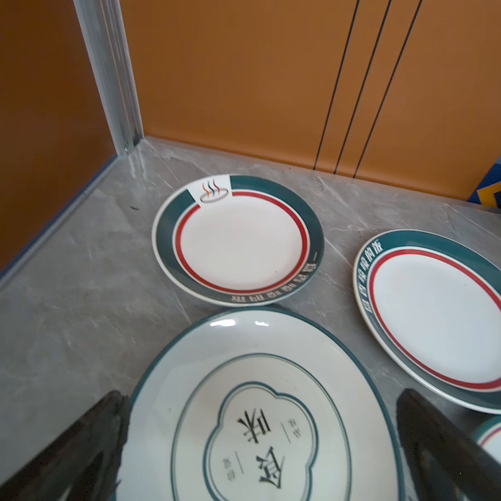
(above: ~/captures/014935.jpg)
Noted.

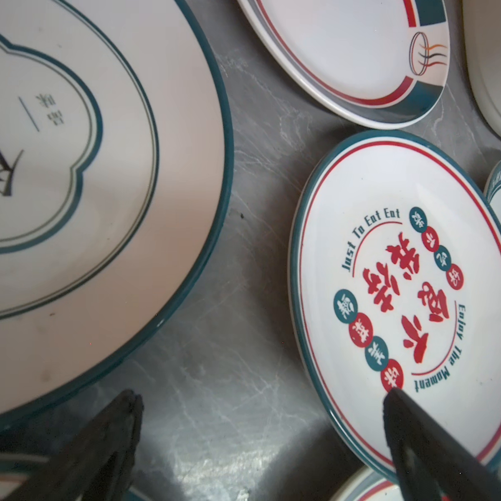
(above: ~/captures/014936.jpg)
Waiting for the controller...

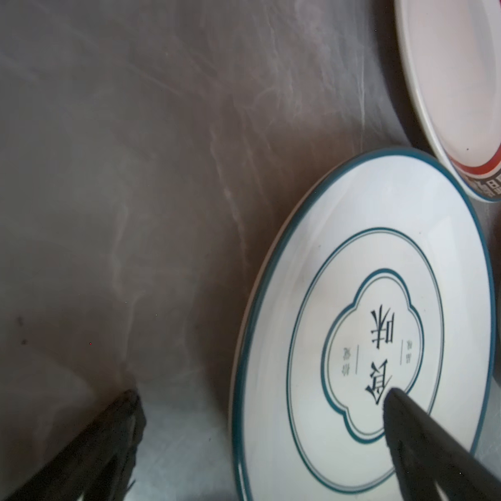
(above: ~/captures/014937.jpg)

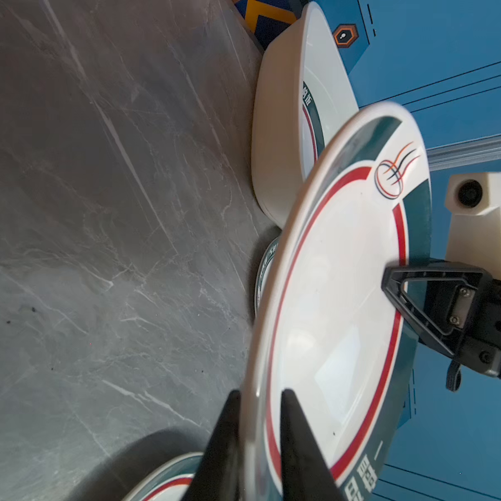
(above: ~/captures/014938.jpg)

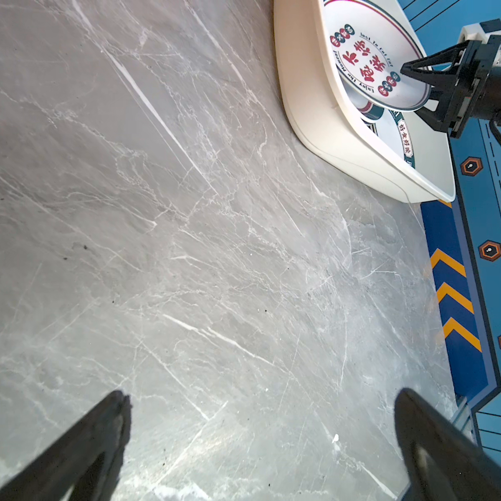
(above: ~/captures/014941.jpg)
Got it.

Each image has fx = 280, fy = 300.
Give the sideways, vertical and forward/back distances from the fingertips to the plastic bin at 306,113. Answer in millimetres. right 56, then up 70, then forward 301
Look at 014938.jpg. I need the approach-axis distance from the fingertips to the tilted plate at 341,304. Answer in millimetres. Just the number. 67
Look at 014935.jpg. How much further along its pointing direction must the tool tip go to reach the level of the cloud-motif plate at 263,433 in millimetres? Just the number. 75
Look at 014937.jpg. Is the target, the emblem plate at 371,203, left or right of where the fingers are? right
